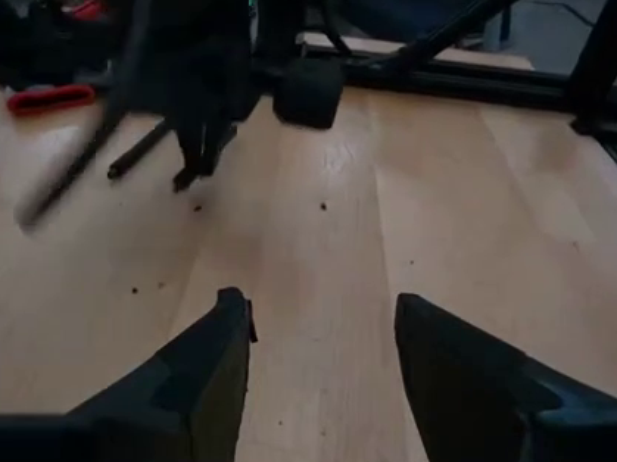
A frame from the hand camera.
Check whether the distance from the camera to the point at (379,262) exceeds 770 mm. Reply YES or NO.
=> NO
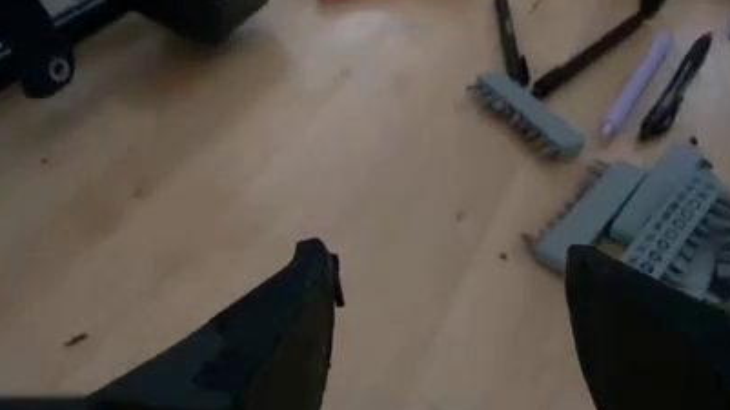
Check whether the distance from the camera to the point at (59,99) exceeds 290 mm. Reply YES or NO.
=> YES
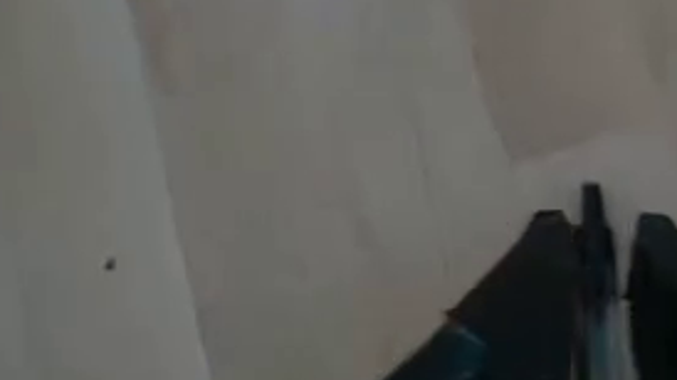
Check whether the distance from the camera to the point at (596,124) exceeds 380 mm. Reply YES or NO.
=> NO
